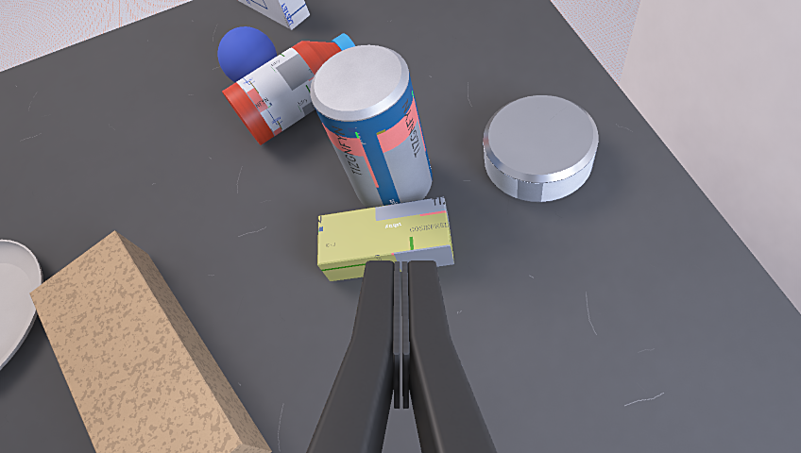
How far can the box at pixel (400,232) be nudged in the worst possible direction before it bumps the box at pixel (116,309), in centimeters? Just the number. 10.2
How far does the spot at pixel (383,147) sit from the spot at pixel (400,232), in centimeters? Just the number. 6.5
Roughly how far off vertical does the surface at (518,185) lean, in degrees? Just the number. 0
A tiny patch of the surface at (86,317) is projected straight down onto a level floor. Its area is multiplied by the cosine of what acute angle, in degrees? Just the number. 0
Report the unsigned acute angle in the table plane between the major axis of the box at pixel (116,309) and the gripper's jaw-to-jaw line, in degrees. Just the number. 50
